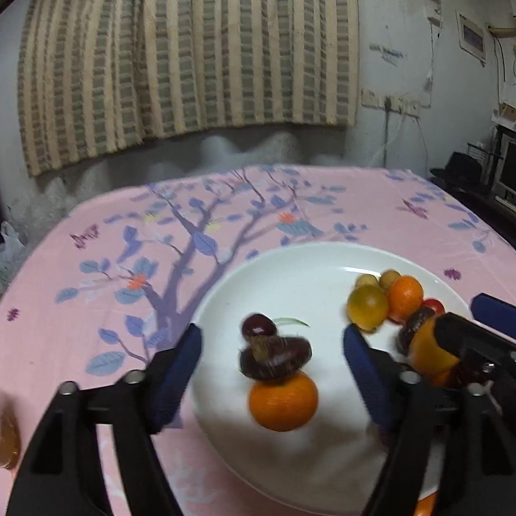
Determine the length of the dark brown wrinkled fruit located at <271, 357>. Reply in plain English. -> The span of the dark brown wrinkled fruit located at <271, 357> along its longest direction is 4.2 centimeters.
